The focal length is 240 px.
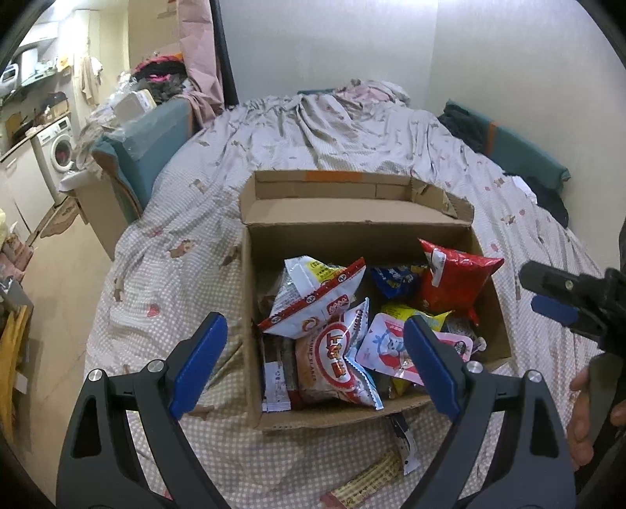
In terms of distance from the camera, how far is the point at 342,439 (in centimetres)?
19.3

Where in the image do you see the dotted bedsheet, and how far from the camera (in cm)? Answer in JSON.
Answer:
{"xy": [164, 313], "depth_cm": 28.4}

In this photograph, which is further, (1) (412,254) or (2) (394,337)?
(1) (412,254)

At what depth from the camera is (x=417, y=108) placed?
1462 mm

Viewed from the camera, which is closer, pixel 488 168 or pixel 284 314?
pixel 284 314

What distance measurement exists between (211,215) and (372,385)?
0.394 meters

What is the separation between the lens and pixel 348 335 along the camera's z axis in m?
0.210

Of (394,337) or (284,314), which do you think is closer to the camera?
(284,314)

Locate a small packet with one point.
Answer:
[407,450]

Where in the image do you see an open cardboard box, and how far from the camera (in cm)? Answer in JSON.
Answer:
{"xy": [352, 231], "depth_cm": 25.0}

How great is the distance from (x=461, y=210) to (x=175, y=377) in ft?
1.172

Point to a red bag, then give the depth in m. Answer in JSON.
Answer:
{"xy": [454, 278], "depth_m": 0.217}

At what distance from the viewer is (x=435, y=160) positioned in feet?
2.350

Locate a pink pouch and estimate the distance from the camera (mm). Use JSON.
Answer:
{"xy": [391, 349], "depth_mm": 213}

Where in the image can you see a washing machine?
[59, 148]

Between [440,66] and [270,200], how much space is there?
1.743 metres

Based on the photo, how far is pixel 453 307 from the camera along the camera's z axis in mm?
223

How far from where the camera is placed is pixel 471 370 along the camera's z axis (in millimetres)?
61

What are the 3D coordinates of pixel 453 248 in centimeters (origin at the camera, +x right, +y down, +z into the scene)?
(19.8, -0.3, 30.4)

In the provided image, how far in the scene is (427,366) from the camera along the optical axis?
0.254 feet

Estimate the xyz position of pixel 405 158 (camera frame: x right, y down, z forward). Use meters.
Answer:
(0.277, -0.280, 0.660)

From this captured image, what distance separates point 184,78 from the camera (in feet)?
2.102

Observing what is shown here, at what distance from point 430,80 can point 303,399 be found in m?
1.987
